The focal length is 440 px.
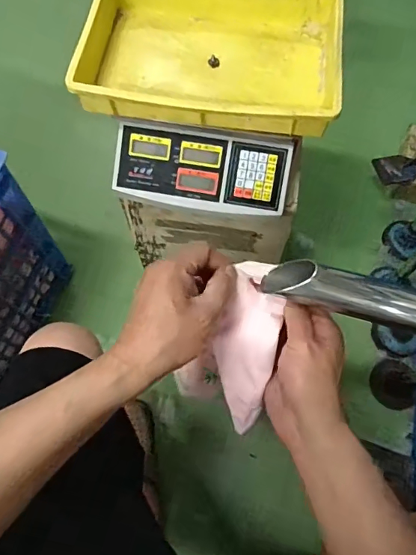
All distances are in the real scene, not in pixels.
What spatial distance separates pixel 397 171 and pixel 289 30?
0.54 metres

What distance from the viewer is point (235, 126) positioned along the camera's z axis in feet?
1.93

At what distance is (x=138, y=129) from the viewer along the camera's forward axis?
660 mm

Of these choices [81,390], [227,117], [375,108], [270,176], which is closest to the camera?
[81,390]

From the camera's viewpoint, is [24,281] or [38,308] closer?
[24,281]

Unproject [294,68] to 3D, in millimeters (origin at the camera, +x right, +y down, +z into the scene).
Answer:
(132, -317, 650)

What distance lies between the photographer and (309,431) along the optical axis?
1.196 ft

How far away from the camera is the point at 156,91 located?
0.63 metres

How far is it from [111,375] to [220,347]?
0.12 meters

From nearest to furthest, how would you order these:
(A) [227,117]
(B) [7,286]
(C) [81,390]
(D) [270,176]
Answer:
(C) [81,390]
(A) [227,117]
(D) [270,176]
(B) [7,286]

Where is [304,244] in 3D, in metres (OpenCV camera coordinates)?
(0.240, -0.084, 1.092)

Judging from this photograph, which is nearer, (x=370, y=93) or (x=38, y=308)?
(x=38, y=308)

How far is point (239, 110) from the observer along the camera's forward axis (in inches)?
22.62

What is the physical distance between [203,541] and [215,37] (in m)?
0.89

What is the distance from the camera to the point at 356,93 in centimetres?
186.0

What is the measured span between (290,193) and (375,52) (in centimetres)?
148.6

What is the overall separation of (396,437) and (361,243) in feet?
1.47

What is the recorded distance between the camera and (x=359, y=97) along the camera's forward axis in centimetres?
185.8

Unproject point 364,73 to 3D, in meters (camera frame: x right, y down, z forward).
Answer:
(0.671, -0.874, 1.835)

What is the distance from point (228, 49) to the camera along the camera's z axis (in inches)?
26.17

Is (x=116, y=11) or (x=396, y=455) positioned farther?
(x=396, y=455)

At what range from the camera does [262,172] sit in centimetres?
64.3

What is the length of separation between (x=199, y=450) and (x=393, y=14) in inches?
71.36
